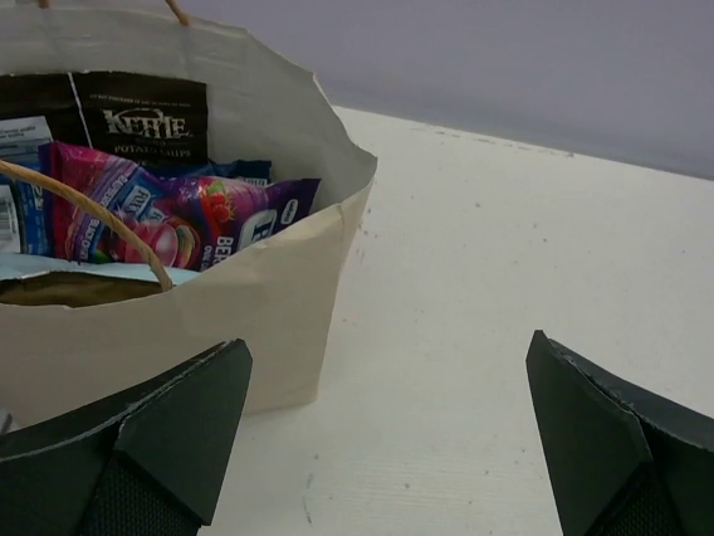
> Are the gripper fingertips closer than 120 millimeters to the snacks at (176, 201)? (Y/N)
N.
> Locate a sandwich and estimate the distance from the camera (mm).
Not in the image.
